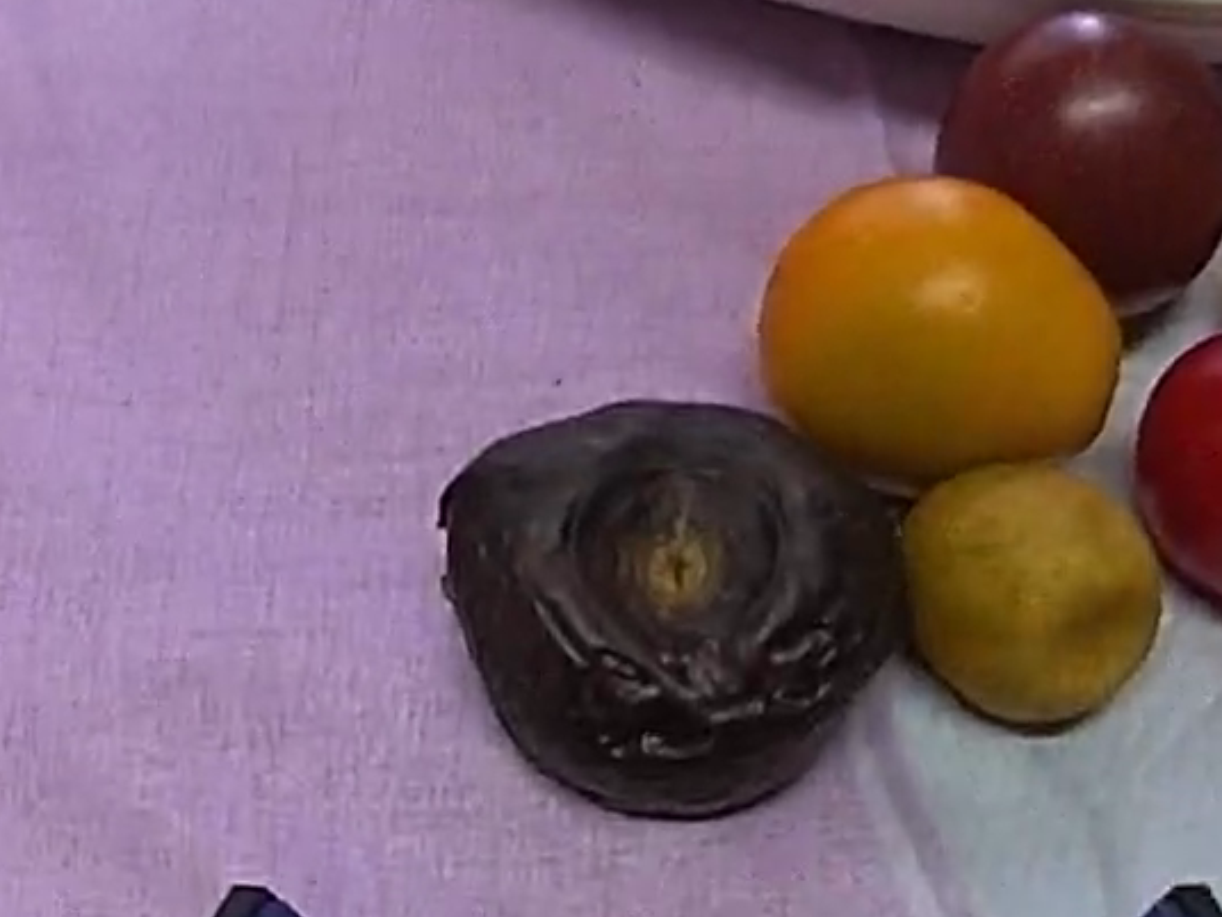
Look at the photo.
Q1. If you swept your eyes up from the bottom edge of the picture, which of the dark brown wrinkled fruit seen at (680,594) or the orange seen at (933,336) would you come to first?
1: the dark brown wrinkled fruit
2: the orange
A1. 1

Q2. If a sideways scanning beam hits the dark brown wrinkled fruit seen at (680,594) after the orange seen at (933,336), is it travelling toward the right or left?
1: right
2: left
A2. 2

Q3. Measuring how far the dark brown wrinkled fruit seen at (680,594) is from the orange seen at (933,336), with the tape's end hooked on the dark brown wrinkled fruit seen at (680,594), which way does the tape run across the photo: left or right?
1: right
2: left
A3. 1

